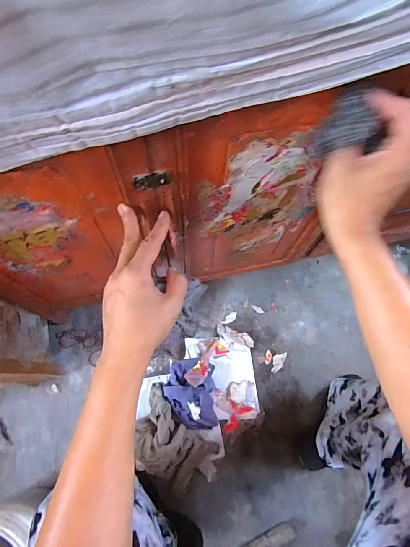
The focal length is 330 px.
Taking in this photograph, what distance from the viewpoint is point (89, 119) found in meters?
0.252

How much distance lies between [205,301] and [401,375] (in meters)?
0.607

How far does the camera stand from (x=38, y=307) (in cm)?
71.2

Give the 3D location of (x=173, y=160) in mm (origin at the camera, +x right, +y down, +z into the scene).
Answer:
(-32, -115, 338)

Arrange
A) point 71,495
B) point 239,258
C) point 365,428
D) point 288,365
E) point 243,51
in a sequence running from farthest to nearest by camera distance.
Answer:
point 288,365 → point 239,258 → point 365,428 → point 71,495 → point 243,51

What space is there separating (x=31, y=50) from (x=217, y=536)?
35.55 inches

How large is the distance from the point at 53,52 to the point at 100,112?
48mm

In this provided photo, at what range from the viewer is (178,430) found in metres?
0.770

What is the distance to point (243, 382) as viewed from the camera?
84.0 centimetres

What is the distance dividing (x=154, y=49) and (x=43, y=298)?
0.543m

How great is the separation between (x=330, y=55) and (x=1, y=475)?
98.7 centimetres

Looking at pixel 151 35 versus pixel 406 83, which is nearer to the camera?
pixel 151 35

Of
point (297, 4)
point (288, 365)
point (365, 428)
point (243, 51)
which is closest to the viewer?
point (297, 4)

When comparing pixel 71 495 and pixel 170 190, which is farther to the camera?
pixel 170 190

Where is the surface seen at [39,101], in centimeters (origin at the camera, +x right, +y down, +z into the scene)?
(-11.7, -12.1, 23.3)

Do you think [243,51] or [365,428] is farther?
[365,428]

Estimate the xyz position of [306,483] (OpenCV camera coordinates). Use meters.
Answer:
(0.237, 0.493, 0.775)

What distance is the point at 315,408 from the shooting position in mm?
818

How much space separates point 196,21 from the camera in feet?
0.642

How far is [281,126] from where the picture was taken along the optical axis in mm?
331

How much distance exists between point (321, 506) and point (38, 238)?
827 millimetres

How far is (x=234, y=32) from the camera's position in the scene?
203mm

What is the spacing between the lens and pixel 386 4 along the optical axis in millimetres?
208
